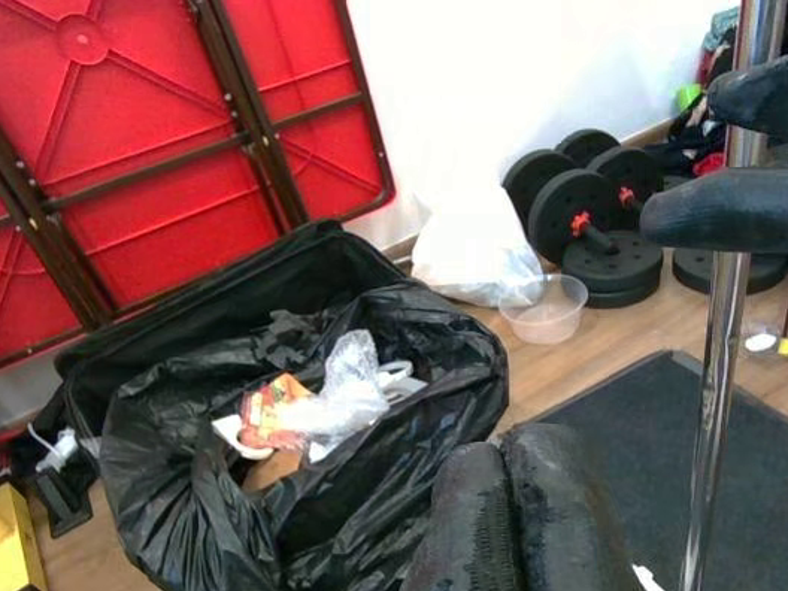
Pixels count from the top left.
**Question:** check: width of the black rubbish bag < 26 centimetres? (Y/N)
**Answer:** N

